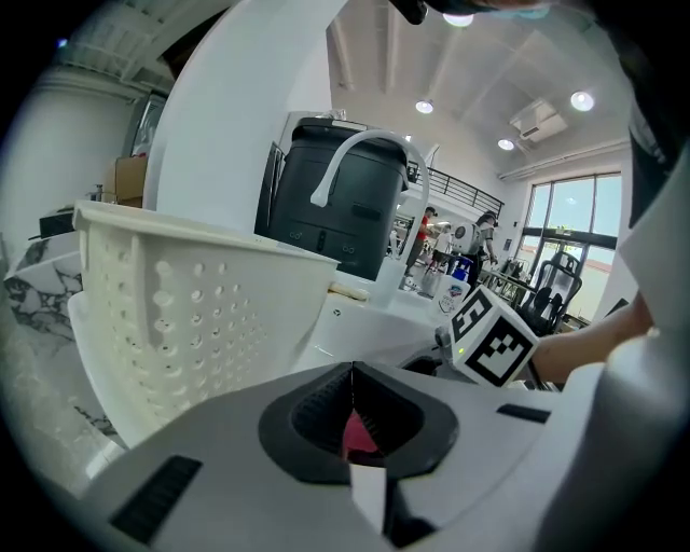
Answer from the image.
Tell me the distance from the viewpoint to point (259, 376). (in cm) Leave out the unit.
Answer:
13.3
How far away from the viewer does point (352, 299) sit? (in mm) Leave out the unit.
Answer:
377
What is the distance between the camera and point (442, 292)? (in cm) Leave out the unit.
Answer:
36.9
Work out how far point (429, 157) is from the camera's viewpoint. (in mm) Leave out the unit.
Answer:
4311
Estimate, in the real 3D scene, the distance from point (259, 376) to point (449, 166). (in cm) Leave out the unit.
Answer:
660.6
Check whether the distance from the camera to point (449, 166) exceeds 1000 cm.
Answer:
no
